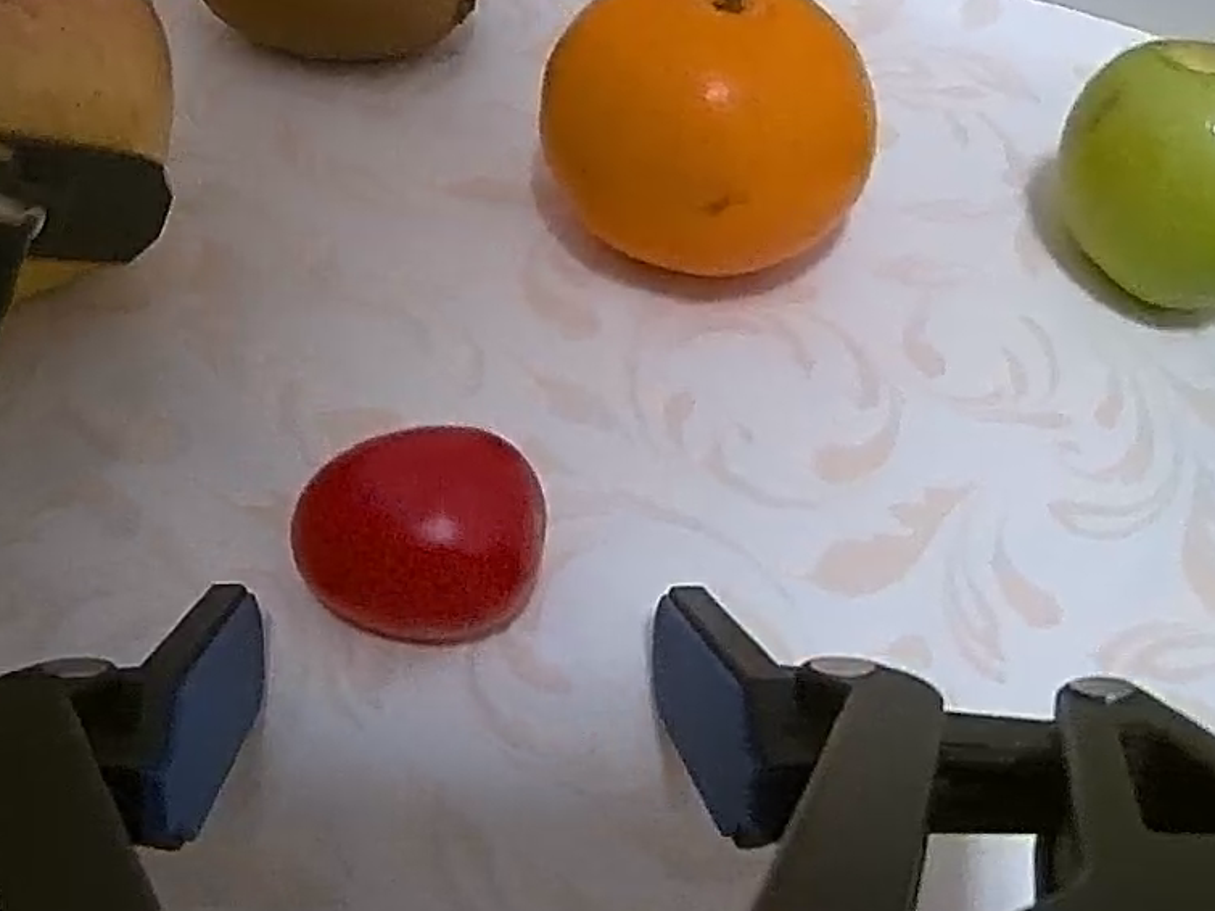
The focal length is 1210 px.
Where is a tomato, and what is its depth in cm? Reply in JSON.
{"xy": [415, 530], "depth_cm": 15.8}
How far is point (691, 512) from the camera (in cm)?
18.4
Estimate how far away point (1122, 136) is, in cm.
19.4
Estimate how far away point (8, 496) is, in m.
0.188
